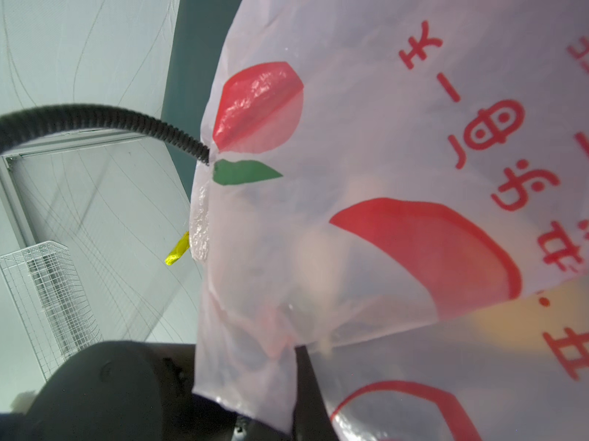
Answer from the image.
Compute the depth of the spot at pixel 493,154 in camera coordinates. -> About 9.2cm.
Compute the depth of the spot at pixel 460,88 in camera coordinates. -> About 9.1cm.
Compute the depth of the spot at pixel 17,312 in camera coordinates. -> About 53.4cm.
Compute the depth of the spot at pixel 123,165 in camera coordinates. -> About 72.1cm.
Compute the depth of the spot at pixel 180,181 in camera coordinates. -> About 80.5cm.
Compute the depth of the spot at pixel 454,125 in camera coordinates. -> About 9.4cm.
